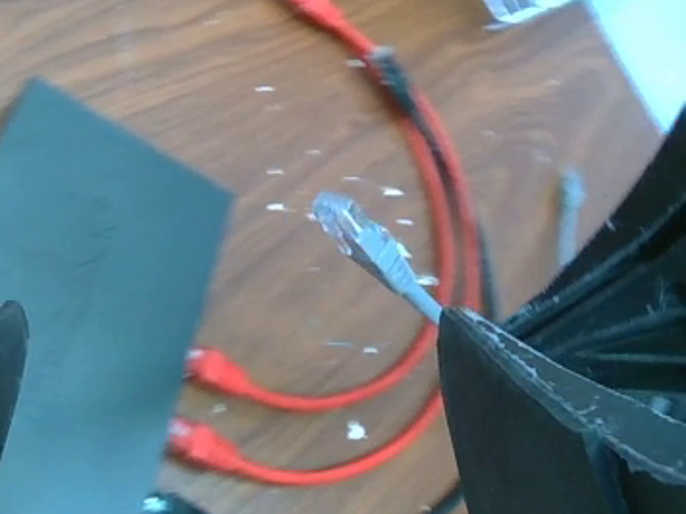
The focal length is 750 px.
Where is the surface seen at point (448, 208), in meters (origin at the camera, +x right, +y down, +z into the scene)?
(0.063, -0.030, 0.466)

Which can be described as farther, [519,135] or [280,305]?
[519,135]

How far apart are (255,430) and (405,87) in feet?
0.752

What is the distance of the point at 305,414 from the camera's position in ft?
1.142

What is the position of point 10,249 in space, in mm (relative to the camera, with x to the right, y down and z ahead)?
(-115, -2, 251)

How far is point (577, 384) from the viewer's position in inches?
4.20

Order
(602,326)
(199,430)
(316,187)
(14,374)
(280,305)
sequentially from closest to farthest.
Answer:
(14,374), (602,326), (199,430), (280,305), (316,187)

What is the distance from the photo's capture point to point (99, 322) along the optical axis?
266 mm

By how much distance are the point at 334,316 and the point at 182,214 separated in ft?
0.350

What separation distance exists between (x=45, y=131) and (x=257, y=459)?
16.1cm

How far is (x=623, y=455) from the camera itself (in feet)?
0.268

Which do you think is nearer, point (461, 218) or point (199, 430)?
point (199, 430)

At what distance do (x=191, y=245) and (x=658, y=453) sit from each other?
0.791 feet

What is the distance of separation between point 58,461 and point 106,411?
2.4 cm

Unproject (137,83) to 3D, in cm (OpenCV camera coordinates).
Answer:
(-9.6, -8.1, 33.8)

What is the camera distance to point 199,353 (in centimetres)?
30.2

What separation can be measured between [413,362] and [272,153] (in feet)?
0.430

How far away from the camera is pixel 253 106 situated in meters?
0.384

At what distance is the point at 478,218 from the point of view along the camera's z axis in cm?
48.8

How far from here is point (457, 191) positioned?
0.471 meters

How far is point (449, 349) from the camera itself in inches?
5.70

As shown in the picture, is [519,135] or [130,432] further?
[519,135]

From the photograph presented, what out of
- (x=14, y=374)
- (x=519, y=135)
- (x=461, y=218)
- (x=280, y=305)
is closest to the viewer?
(x=14, y=374)
